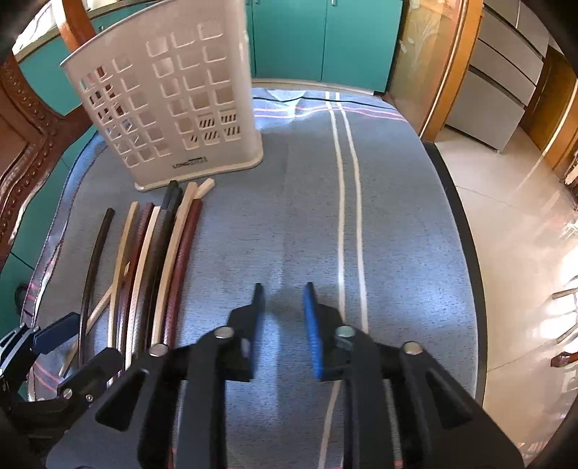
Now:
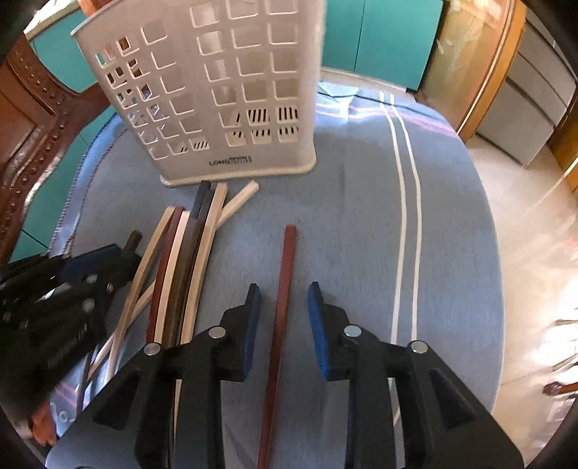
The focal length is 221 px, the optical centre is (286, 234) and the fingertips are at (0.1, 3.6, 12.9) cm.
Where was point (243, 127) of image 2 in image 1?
[195, 132]
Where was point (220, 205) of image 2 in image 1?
[184, 201]
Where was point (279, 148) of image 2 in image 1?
[227, 147]
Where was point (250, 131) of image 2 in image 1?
[201, 135]
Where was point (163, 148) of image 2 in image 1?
[135, 156]
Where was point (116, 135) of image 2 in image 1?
[96, 153]
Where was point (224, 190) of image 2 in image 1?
[187, 189]
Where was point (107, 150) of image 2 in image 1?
[89, 167]
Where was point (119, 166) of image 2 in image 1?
[99, 179]
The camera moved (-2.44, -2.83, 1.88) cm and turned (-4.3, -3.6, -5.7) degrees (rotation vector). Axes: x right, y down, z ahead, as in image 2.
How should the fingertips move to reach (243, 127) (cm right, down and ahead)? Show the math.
In image 1: (195, 132)
Lens distortion: too large to triangulate
Estimated depth ≈ 12.3 cm
Right of the camera ≈ -2.6 cm
Down from the camera ≈ -6.6 cm
From the fingertips = (right, down, depth) − fingertips = (-2.6, -6.6, 12.3) − (0.1, 3.6, 12.9) = (-2.7, -10.2, -0.6) cm
Between the fingers? no
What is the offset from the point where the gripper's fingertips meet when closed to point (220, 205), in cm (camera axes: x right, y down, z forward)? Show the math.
In image 1: (184, 201)
Lens distortion: too large to triangulate
Estimated depth ≈ 14.4 cm
Right of the camera ≈ -4.5 cm
Down from the camera ≈ -2.0 cm
From the fingertips = (right, down, depth) − fingertips = (-4.5, -2.0, 14.4) − (0.1, 3.6, 12.9) = (-4.6, -5.6, 1.5) cm
Between the fingers? no
